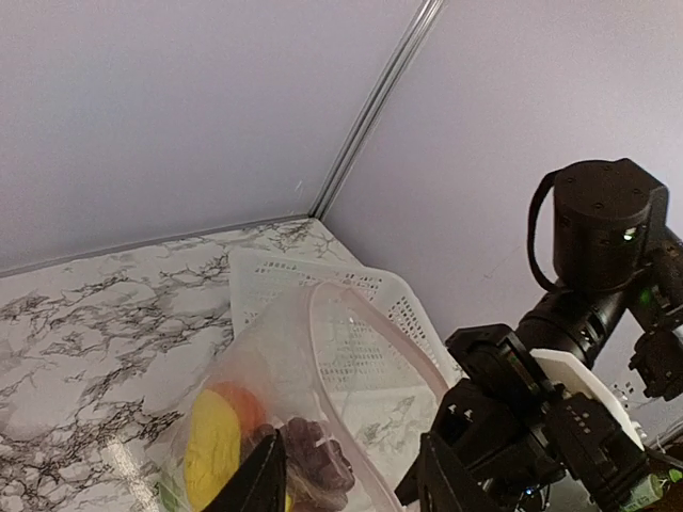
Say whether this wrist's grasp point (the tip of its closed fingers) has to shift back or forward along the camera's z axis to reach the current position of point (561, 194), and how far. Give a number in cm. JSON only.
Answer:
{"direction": "forward", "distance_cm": 7.2}

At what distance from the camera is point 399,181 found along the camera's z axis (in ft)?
2.713

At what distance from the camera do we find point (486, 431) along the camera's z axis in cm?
16.0

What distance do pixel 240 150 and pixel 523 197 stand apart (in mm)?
564

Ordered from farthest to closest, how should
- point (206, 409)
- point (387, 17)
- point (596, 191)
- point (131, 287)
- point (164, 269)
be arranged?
point (387, 17) > point (164, 269) > point (131, 287) > point (206, 409) > point (596, 191)

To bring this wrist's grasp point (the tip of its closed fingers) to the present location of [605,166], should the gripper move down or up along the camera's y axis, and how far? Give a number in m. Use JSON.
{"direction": "up", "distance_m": 0.109}

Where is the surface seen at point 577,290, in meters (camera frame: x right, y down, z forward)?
(0.137, 0.016, 0.184)

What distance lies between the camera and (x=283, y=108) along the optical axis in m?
0.647

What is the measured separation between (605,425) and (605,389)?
1.9cm

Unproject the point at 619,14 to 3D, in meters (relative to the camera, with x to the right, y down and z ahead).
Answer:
(0.520, -0.477, 0.437)

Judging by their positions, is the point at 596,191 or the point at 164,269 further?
the point at 164,269

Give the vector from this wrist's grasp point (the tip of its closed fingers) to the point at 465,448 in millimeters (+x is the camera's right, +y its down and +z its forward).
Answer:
(59, 42, 68)

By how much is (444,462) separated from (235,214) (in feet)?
2.483

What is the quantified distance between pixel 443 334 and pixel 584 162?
690mm

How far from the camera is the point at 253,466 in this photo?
0.244ft

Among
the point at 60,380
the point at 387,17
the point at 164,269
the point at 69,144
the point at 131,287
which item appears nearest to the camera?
the point at 60,380

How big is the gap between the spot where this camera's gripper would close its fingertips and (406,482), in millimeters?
113

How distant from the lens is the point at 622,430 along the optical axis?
0.090m

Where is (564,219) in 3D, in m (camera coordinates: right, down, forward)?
(0.112, -0.023, 0.163)

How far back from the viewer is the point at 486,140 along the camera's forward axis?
682mm

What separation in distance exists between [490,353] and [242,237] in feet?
2.166

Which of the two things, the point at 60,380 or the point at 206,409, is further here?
the point at 60,380

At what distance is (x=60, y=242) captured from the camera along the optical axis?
0.468m

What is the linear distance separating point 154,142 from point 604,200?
58.4 cm

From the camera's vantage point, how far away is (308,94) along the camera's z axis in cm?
66.4

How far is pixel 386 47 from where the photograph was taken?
70.7cm

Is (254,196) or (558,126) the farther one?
(254,196)
